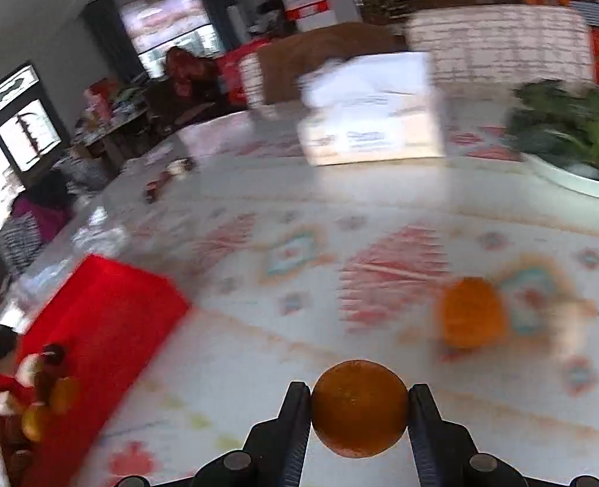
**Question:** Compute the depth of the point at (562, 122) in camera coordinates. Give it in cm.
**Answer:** I'd say 22.8 centimeters.

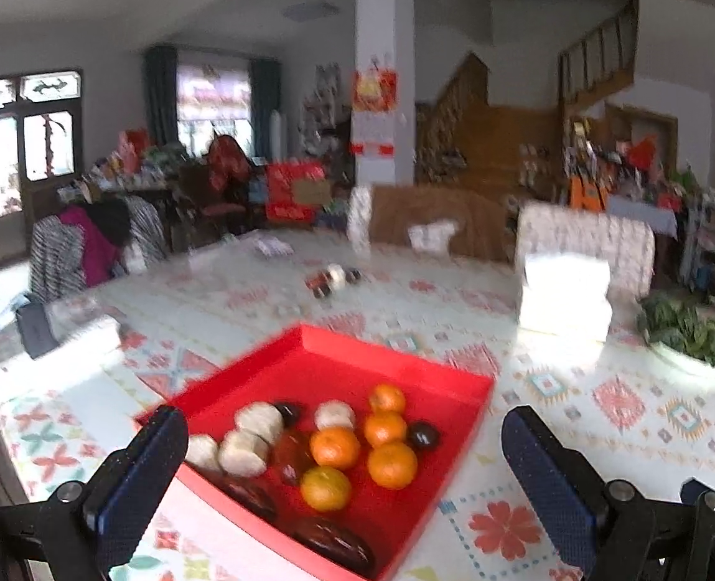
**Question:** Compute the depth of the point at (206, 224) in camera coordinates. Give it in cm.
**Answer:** I'd say 327.9 centimeters.

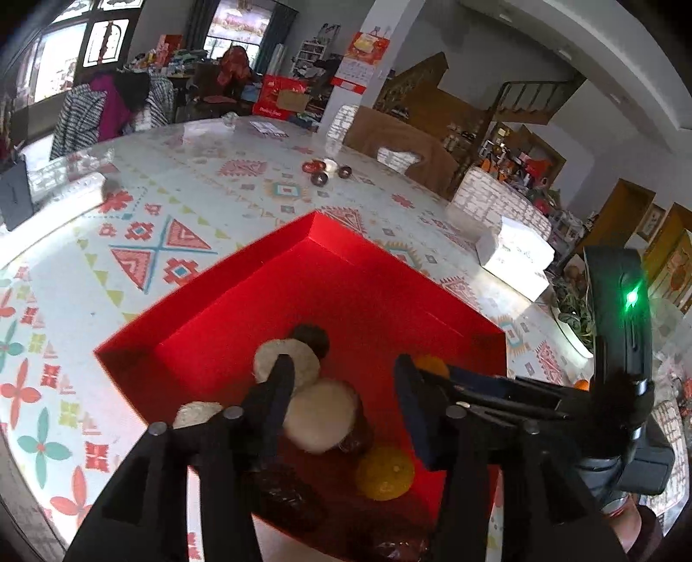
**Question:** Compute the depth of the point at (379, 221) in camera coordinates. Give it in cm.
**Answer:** I'd say 37.9 centimeters.

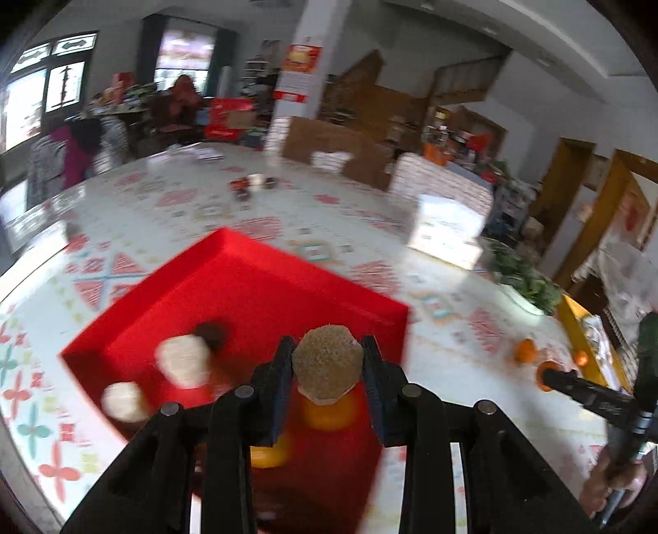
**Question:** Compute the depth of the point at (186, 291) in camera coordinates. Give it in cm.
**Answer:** I'd say 22.7 centimeters.

